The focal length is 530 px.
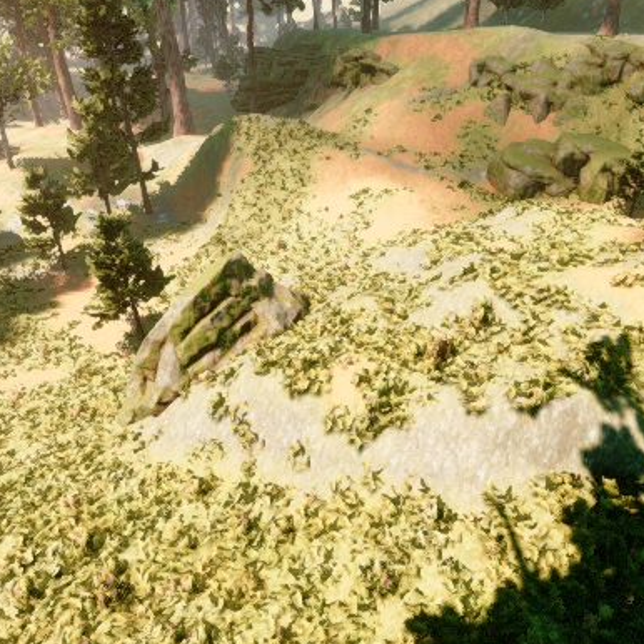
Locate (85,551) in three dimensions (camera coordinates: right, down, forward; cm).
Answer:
(-508, 484, 1252)

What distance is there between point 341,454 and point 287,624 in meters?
3.49

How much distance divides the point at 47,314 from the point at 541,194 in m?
27.1

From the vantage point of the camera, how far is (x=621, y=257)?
48.6 ft

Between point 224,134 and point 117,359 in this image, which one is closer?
point 117,359

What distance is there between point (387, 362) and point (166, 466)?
20.9 ft

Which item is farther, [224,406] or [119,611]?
[224,406]

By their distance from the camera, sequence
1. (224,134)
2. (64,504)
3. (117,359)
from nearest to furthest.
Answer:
(64,504)
(117,359)
(224,134)

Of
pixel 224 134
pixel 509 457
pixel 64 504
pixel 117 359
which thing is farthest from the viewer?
pixel 224 134

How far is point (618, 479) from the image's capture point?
1001 centimetres

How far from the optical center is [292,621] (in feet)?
33.2

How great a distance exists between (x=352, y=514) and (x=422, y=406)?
2690mm

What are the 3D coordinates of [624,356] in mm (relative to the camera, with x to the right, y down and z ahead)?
(6360, 661, 11213)

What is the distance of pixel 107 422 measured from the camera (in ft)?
58.7

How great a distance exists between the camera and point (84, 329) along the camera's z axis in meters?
26.1

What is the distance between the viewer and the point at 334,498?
39.5 feet

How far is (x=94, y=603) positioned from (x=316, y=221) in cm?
2053

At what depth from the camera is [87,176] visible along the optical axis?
106ft

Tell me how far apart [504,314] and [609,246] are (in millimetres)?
5789

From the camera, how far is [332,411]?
520 inches

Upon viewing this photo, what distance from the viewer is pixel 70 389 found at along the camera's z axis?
21.3 m

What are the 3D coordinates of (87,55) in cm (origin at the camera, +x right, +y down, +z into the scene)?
(-1459, -1663, 3169)

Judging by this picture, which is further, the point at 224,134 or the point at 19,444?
the point at 224,134
